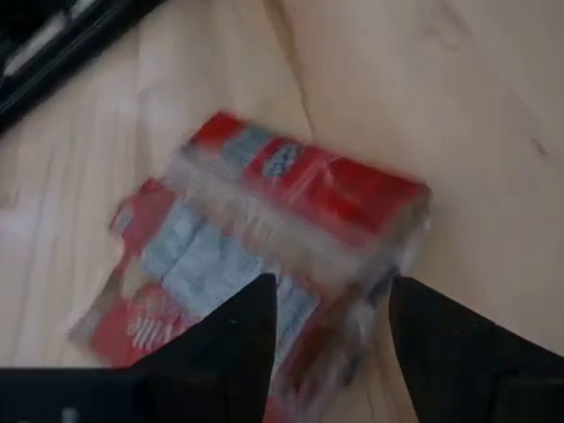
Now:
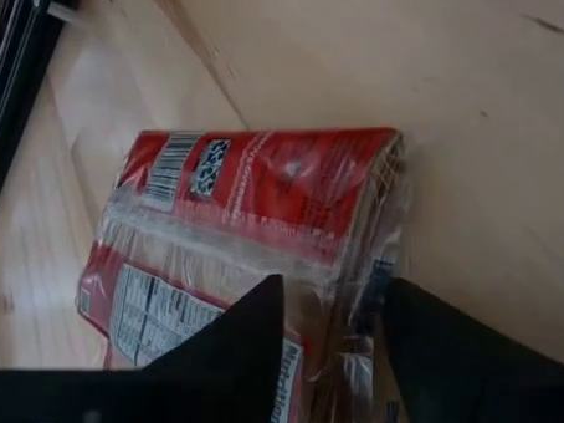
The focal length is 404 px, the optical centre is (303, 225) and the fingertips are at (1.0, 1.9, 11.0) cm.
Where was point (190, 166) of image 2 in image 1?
[264, 154]
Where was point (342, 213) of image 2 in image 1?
[380, 224]
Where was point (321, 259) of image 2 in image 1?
[354, 249]
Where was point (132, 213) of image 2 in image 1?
[197, 167]
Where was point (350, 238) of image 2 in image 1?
[381, 242]
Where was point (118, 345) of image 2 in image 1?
[150, 260]
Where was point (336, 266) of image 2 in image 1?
[363, 257]
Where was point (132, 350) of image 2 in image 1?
[163, 268]
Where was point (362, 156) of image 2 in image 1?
[402, 195]
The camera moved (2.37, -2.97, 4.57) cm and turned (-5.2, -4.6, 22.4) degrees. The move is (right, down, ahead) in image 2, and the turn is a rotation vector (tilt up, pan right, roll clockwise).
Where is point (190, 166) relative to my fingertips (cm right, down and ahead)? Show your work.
In image 1: (264, 154)
Lens distortion: small
Without the rotation = (264, 154) rotated by (5.2, 4.6, -22.4) degrees = (264, 131)
Shift in x = 264 − 190 = 74 px
Pixels from centre = 264 − 303 = -39 px
Depth = (focal length × move right − pixels from centre × move ahead) / shift = (404 × 2.37 − (-39) × 4.57) / 74 = (957.48 − (-178.23)) / 74 = 1135.71 / 74 = 15.3 cm
Right of the camera = (x − centre x) × depth / focal length = (190 − 303) × 15.3 / 404 = -4.3 cm
Down from the camera = (y − centre y) × depth / focal length = (166 − 225) × 15.3 / 404 = -2.2 cm
From the fingertips = (right, down, depth) − fingertips = (-4.3, -2.2, 15.3) − (1.0, 1.9, 11.0) = (-5.3, -4.1, 4.3) cm
Would closing now pinch that exact spot? no
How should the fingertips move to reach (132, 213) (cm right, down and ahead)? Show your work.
In image 1: (197, 167)
Lens distortion: small
Without the rotation = (197, 167) rotated by (5.2, 4.6, -22.4) degrees = (208, 170)
Shift in x = 208 − 132 = 76 px
Pixels from centre = 208 − 303 = -95 px
Depth = (focal length × move right − pixels from centre × move ahead) / shift = (404 × 2.37 − (-95) × 4.57) / 76 = (957.48 − (-434.15)) / 76 = 1391.63 / 76 = 18.3 cm
Right of the camera = (x − centre x) × depth / focal length = (132 − 303) × 18.3 / 404 = -7.7 cm
Down from the camera = (y − centre y) × depth / focal length = (213 − 225) × 18.3 / 404 = -0.5 cm
From the fingertips = (right, down, depth) − fingertips = (-7.7, -0.5, 18.3) − (1.0, 1.9, 11.0) = (-8.7, -2.4, 7.3) cm
Would closing now pinch that exact spot? no
